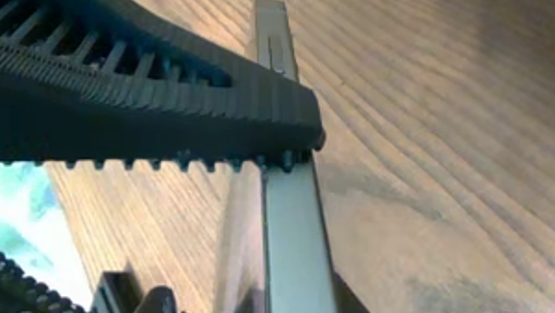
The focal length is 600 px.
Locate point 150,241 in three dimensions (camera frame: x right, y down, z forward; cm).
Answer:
(-9.4, 6.3, 44.5)

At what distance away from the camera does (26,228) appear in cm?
83.5

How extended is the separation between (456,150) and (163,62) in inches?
7.02

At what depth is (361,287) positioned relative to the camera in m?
0.278

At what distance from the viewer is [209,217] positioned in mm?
386

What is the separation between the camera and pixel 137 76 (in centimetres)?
8.8

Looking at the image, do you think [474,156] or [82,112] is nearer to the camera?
[82,112]

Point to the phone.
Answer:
[295, 278]

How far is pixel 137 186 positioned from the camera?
47.3cm

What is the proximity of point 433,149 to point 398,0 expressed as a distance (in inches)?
2.85

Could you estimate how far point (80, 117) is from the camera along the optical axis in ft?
0.241

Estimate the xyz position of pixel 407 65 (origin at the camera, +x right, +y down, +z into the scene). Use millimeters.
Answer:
(57, -41, 270)

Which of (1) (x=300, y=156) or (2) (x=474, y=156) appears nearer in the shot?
(1) (x=300, y=156)

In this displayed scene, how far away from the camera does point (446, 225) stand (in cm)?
24.6

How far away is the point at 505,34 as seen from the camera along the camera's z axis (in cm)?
23.3

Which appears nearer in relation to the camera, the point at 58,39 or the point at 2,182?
the point at 58,39

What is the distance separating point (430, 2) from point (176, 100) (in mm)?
208

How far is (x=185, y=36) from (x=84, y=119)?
0.027 m
